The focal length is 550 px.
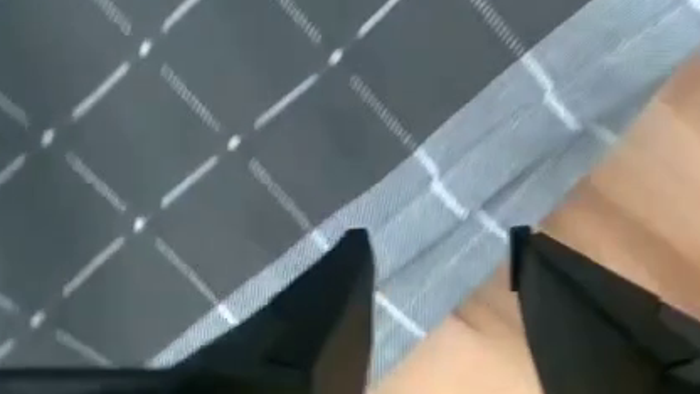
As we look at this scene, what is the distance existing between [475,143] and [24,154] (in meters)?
0.12

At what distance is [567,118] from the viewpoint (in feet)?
0.43

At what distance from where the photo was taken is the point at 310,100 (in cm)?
13.8

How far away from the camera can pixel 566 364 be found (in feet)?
0.27

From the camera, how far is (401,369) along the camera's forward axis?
0.518ft

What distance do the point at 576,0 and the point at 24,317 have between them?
0.582ft

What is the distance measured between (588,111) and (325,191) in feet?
0.23

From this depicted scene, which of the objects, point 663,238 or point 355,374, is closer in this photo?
point 355,374

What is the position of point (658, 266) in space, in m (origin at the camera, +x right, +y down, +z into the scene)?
(0.083, 0.019, 0.141)

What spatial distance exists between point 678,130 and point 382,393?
10.8 cm

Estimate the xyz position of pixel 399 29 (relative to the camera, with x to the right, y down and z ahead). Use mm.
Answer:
(12, -41, 131)

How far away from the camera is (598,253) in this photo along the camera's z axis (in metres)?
0.14

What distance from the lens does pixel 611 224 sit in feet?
0.46

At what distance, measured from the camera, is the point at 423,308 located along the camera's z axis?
0.497 feet

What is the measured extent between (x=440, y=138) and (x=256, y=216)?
5.3 centimetres

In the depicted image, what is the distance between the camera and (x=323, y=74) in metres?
0.14

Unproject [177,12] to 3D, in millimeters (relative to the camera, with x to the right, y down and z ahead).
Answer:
(-42, -45, 135)

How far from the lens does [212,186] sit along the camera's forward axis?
5.83 inches

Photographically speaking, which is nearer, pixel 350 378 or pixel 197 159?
pixel 350 378

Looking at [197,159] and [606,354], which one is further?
[197,159]
